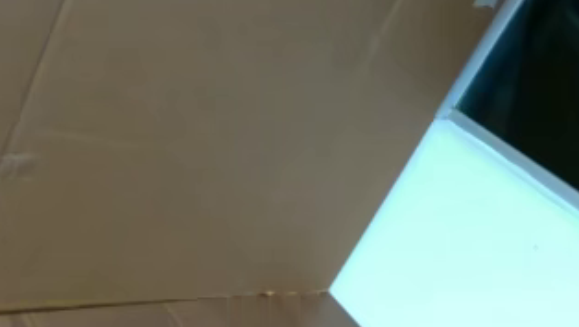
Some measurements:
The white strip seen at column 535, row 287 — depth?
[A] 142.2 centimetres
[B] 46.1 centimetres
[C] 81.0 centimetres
[C]
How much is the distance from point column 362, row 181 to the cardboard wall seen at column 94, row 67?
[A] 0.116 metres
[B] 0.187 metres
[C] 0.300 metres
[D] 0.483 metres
[D]
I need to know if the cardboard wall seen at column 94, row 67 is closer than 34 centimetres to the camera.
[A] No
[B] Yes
[A]
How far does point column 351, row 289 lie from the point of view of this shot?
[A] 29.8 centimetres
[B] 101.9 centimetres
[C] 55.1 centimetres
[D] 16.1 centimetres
[B]
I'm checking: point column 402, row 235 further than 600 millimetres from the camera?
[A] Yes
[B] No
[A]
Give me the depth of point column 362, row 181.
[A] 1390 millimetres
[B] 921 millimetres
[B]
